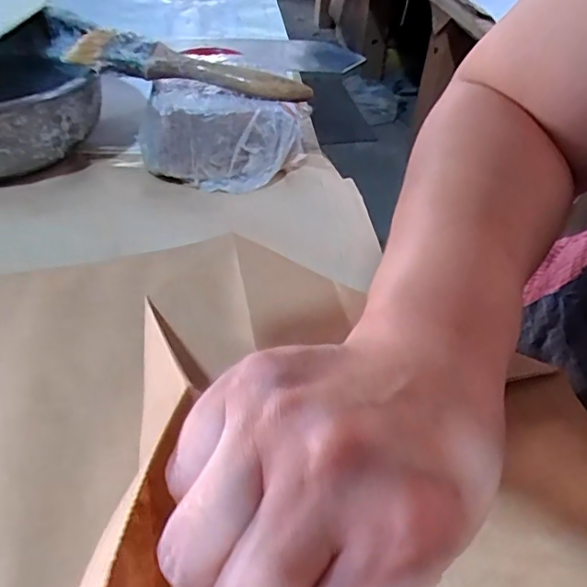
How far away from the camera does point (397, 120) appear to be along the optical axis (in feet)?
6.652

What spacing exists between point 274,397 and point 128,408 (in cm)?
13.8

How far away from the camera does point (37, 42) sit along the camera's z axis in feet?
1.659

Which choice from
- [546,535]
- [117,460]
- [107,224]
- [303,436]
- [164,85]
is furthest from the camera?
[164,85]

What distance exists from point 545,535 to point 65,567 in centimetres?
17.7

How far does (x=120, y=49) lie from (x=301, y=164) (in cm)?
16.6

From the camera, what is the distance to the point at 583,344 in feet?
0.925

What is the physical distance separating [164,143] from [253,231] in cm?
9.8

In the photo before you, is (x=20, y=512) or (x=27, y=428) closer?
(x=20, y=512)

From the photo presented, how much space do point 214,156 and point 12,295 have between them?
183 mm

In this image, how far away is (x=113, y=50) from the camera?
395mm

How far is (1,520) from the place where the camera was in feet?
0.684

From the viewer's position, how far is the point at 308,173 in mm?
452

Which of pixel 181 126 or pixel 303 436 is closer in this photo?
pixel 303 436

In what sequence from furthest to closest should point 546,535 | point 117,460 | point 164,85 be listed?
point 164,85 > point 117,460 > point 546,535

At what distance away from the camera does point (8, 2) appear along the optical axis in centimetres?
54.5

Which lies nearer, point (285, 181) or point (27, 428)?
point (27, 428)

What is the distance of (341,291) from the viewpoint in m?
0.285

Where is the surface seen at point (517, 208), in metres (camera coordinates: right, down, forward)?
(0.099, -0.038, 0.238)

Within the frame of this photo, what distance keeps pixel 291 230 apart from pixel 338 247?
0.037 m

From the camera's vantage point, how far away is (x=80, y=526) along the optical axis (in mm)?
208

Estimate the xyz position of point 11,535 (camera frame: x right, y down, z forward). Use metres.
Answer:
(-0.108, 0.092, 0.205)

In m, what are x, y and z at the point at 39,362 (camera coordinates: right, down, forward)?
(-0.124, 0.033, 0.261)
